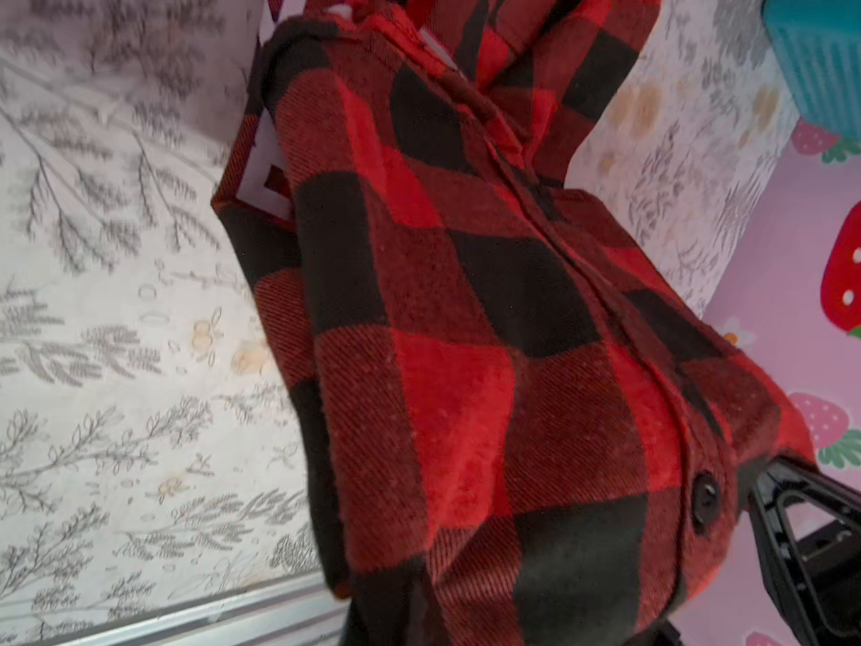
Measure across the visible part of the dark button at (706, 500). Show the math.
Physical span ~ 1.7 cm
Endpoints: (706, 472), (706, 532)
Apparent span = 532 - 472 = 60 px
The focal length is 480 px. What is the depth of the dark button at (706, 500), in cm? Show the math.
Depth = focal length * physical span / apparent span = 480 * 1.7 / 60 = 13.6 cm
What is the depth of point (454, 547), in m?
0.100
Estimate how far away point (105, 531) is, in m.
0.214
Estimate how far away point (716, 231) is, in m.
0.567
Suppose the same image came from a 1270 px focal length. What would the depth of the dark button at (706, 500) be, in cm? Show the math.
Depth = focal length * physical span / apparent span = 1270 * 1.7 / 60 = 36.0 cm
